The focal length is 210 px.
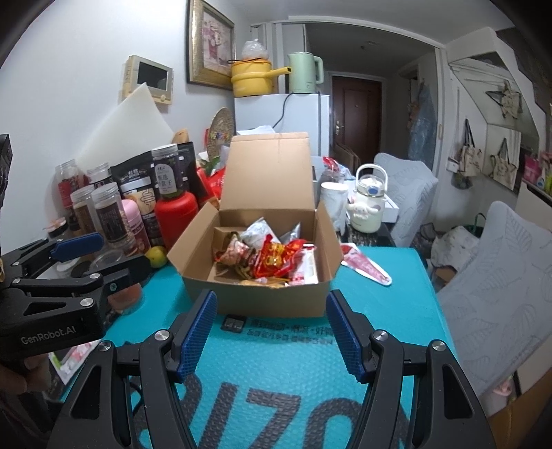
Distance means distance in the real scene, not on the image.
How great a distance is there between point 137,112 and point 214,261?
0.508 meters

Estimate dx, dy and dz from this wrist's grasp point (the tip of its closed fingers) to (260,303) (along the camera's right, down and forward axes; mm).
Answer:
(-18, 67, 189)

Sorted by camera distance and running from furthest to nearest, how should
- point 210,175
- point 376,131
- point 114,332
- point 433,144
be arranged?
1. point 376,131
2. point 433,144
3. point 210,175
4. point 114,332

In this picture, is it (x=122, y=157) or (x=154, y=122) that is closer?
(x=122, y=157)

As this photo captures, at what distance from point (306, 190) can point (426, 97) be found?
213.0 centimetres

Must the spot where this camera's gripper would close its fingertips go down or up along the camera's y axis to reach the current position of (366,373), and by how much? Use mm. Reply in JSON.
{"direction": "down", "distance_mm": 17}

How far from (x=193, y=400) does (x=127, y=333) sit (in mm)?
185

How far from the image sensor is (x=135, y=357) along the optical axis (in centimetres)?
6.5

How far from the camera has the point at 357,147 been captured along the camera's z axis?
343.1cm

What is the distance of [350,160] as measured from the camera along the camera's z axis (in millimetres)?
1051

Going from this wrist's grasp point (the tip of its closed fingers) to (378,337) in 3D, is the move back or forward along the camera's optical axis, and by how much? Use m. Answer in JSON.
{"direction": "back", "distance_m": 0.052}

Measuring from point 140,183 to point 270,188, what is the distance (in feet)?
1.084

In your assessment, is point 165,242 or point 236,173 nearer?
point 165,242

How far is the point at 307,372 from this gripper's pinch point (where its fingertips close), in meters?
0.202

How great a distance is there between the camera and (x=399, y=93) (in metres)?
2.263

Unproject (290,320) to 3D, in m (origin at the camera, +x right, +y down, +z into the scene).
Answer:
(0.032, 0.142, 0.337)

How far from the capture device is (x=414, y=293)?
13.53 inches

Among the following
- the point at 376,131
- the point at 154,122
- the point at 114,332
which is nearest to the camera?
the point at 114,332

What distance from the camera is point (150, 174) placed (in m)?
0.451

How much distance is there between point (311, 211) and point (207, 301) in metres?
0.411

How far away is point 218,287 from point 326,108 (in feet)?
3.323

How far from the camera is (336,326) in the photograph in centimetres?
10.1

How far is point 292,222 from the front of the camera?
0.506 metres

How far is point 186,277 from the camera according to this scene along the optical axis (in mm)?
311

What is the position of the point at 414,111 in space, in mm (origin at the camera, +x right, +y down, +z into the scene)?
(1521, -1329, 1589)

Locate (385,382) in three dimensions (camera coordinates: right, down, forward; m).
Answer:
(0.040, 0.051, 0.054)

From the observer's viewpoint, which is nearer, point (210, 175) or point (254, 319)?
point (254, 319)
